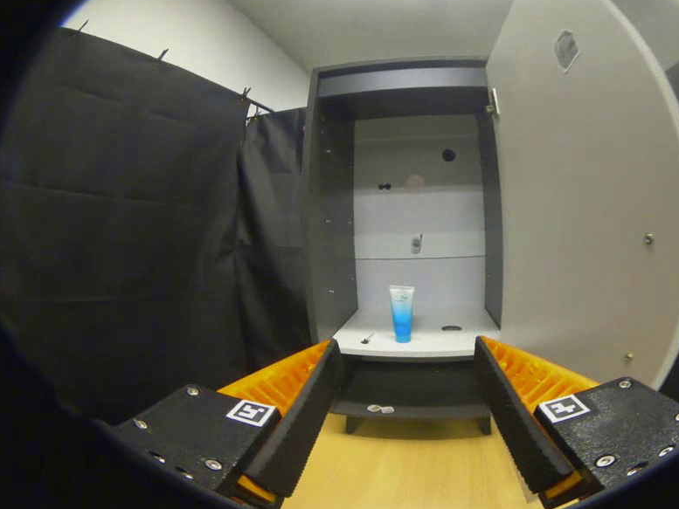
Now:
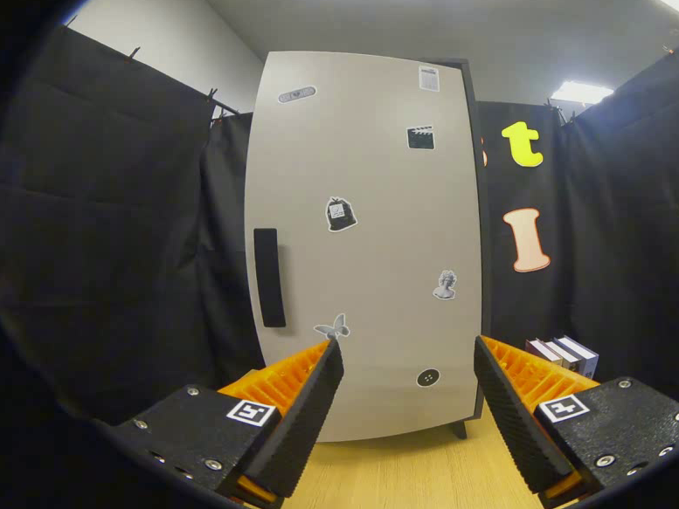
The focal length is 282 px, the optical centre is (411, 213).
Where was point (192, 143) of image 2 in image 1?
[229, 141]
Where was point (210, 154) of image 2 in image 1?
[247, 151]
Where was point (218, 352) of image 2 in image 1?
[252, 346]
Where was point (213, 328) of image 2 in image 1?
[248, 323]
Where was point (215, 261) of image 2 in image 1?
[253, 256]
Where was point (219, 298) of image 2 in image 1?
[256, 293]
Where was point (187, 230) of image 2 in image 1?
[224, 226]
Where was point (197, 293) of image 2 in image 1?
[233, 288]
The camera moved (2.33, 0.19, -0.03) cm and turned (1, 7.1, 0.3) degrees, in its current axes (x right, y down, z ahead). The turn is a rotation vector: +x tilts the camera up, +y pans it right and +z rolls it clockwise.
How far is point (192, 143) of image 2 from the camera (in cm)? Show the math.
In image 1: (229, 141)
Lens distortion: too large to triangulate
Estimated depth ~ 83.0 cm
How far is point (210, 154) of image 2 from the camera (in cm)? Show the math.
In image 1: (247, 151)
Lens distortion: too large to triangulate
Estimated depth ~ 88.9 cm
